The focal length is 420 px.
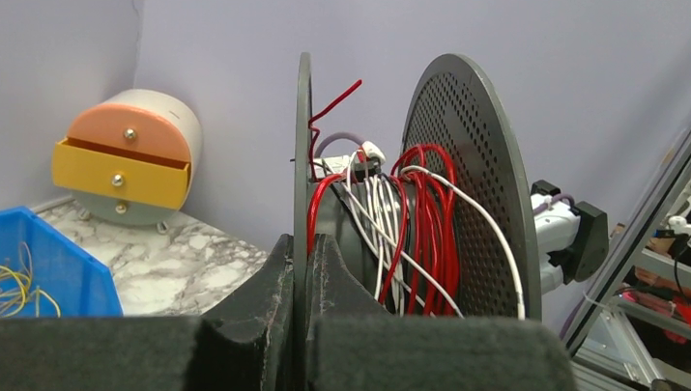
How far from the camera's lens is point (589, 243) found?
52.1 centimetres

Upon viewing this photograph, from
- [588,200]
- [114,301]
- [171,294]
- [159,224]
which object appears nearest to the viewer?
[114,301]

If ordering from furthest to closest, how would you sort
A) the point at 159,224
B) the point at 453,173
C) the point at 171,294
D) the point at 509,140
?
the point at 159,224, the point at 171,294, the point at 453,173, the point at 509,140

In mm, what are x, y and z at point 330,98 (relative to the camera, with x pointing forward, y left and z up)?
(827, 31, 192)

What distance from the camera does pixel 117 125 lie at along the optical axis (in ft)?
2.401

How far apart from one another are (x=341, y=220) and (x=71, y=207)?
34.39 inches

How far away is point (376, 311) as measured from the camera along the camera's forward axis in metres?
0.081

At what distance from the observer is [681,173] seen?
0.670 m

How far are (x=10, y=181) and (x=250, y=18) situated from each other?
0.547 meters

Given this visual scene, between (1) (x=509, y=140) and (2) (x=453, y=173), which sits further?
(2) (x=453, y=173)

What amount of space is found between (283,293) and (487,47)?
0.736 metres

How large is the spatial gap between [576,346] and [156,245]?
2.702 ft

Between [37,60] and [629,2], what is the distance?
0.978 metres

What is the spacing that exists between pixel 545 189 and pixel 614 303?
2.771 feet

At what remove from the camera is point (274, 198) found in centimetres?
92.6

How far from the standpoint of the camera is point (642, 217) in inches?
27.44

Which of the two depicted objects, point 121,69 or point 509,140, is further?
point 121,69

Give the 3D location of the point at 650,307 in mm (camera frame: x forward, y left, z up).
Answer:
(1177, -841, -309)

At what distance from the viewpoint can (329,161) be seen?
0.350 metres

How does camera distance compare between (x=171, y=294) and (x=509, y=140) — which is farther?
(x=171, y=294)

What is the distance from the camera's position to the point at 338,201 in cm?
16.9

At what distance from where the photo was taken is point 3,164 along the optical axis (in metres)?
0.715

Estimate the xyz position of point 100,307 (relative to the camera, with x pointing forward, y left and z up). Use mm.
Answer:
(562, 339, -155)
